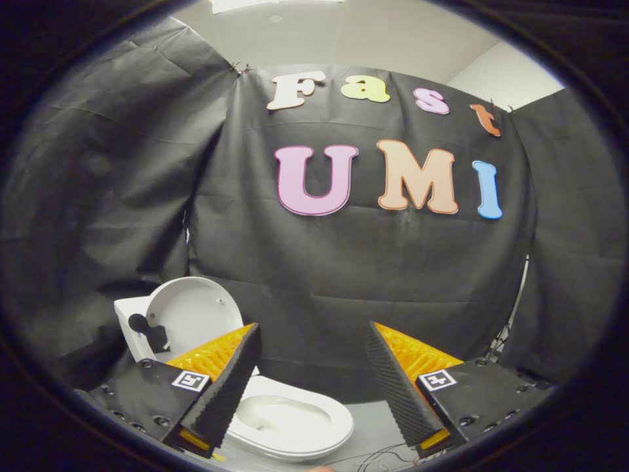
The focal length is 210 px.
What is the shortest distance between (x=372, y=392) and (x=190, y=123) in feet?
5.024

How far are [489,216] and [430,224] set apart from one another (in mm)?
300

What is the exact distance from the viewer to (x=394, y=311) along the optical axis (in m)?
0.673

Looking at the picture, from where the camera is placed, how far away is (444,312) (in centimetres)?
64.7

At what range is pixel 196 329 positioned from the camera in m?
0.451

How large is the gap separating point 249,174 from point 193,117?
16.67 inches

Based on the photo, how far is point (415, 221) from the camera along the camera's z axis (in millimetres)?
681

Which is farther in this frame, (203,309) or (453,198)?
(453,198)

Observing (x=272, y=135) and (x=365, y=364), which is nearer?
(x=365, y=364)

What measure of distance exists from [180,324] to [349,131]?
900mm

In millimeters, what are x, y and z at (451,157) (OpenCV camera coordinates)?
(535, -367, 671)

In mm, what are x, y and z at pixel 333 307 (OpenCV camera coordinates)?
(64, 283, 708)

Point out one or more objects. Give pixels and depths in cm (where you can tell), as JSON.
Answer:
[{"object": "cloth wall", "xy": [354, 275], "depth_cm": 70.5}, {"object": "toilet", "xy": [288, 419]}]

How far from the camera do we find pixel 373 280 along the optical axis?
2.276 ft

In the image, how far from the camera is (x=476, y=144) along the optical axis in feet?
2.175

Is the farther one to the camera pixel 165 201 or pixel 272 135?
pixel 272 135

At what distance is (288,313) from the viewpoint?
737 mm

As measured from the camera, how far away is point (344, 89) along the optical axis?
747 mm
